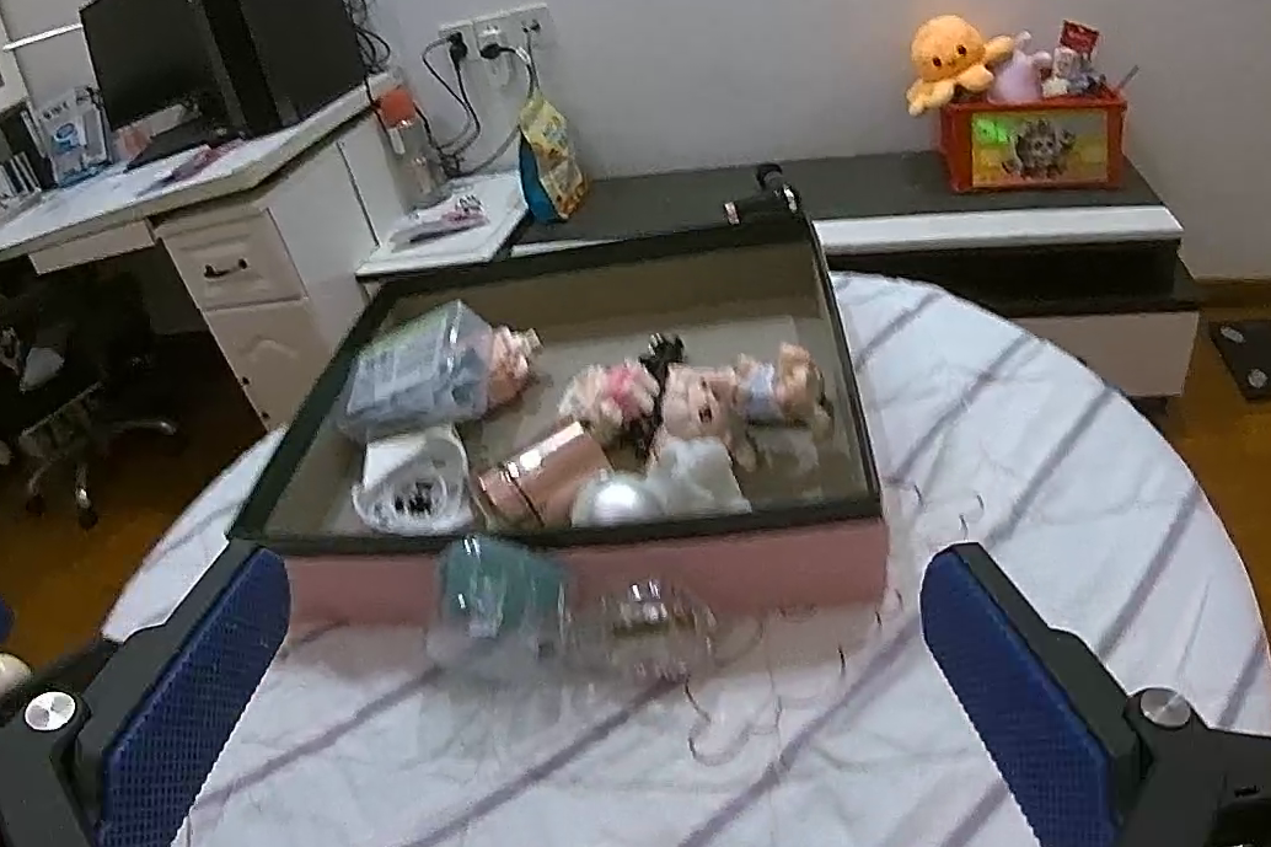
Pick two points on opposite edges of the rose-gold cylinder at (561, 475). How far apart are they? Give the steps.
True size ≈ 5.3 cm
Opposite edges: (496, 514), (604, 451)
Size in the image = sqrt((604 - 496)^2 + (514 - 451)^2) = 125 px
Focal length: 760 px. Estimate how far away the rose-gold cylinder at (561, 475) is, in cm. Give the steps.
Depth = focal length * true size / size in the image = 760 * 5.3 / 125 = 32.2 cm
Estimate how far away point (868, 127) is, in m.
1.365
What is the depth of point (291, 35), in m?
1.290
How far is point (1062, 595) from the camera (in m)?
0.239
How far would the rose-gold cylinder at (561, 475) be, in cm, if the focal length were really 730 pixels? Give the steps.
Depth = focal length * true size / size in the image = 730 * 5.3 / 125 = 31.0 cm
